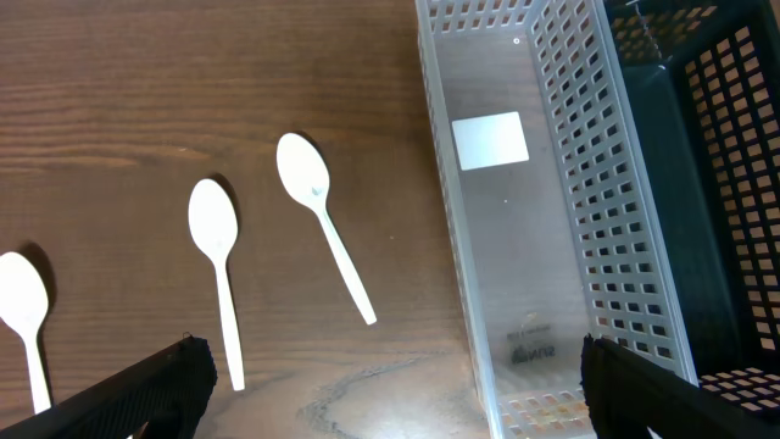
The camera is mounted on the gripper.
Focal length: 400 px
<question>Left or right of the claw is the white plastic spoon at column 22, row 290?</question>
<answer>Left, I think.</answer>
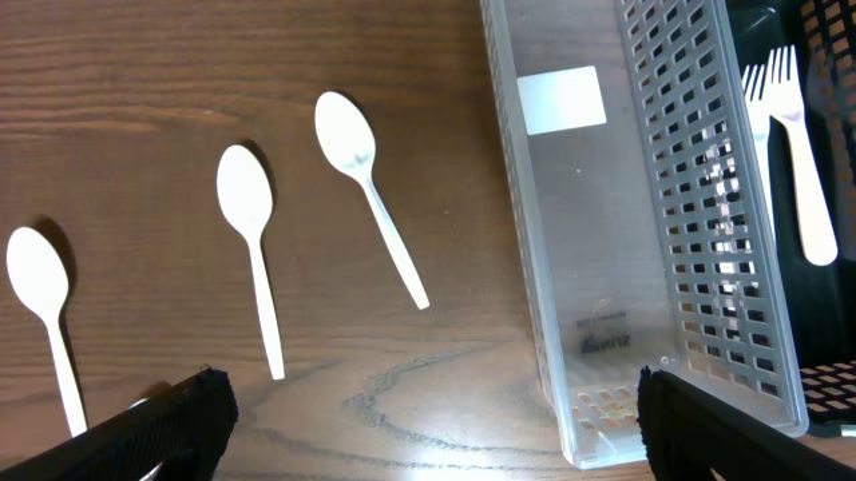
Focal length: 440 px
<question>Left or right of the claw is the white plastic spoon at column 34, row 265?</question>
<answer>Left, I think.</answer>
